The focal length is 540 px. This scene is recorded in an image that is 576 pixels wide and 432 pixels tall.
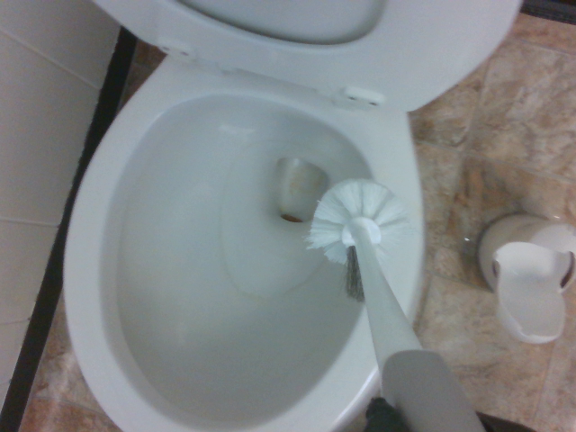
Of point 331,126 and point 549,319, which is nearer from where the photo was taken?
point 331,126

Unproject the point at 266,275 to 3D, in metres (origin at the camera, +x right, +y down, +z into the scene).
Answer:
(-0.030, 0.086, 0.717)

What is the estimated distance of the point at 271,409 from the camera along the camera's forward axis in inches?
20.94

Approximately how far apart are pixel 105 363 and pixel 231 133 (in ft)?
0.977

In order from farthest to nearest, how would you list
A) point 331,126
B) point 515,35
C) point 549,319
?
point 515,35 > point 549,319 > point 331,126

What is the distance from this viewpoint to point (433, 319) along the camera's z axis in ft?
2.828

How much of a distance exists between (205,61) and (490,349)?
2.014 feet

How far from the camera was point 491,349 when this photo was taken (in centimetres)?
84.4

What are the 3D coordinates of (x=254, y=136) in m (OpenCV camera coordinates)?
(-0.045, -0.094, 0.691)

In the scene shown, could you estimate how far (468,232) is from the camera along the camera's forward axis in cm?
86.7

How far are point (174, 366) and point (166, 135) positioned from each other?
0.259 meters

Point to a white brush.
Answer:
[358,225]

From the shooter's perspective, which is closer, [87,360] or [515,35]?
[87,360]

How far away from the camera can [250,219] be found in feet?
2.486

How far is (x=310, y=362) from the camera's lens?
0.561m

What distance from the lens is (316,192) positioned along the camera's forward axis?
80.6 cm

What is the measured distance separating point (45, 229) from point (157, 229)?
338mm

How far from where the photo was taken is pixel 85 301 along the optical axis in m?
0.571
